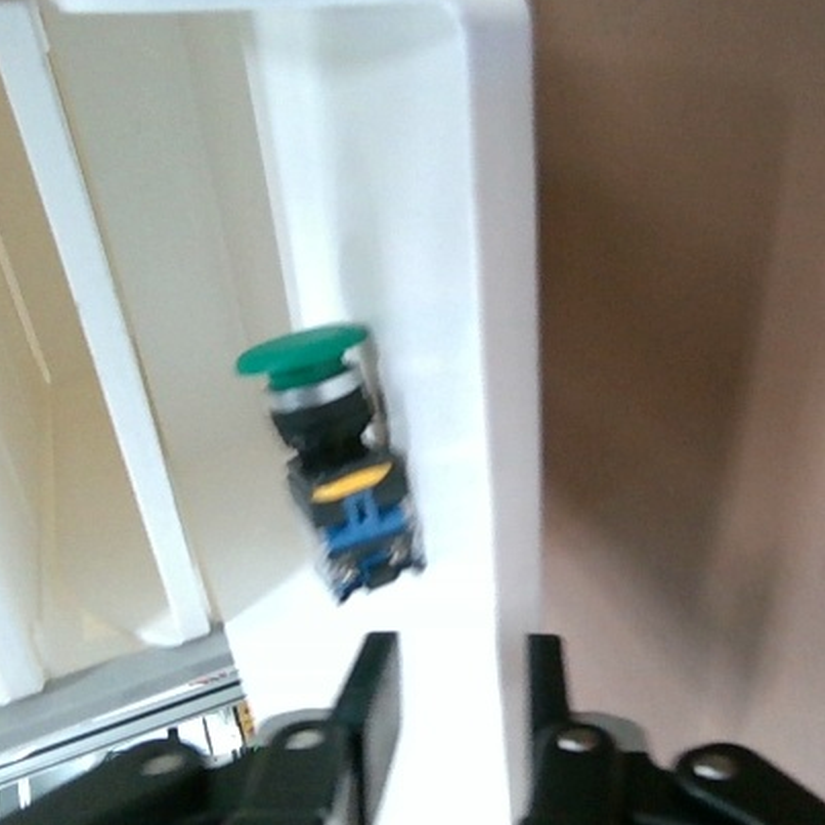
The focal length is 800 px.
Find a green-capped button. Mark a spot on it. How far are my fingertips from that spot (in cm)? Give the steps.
Where the fingertips would meet: at (458, 707), depth ≈ 16.4 cm
Green-capped button: at (308, 357), depth ≈ 23.6 cm
Forward = object depth − fingertip depth = 23.6 − 16.4 = 7.2 cm
Right of the fingertips ≈ -4.9 cm
Down from the fingertips ≈ -7.7 cm
Straight-line distance = √(forward² + right² + down²) = √(7.2² + (-4.9)² + (-7.7)²) = 11.6 cm
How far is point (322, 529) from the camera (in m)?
0.238
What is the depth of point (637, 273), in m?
0.248
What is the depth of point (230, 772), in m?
0.116
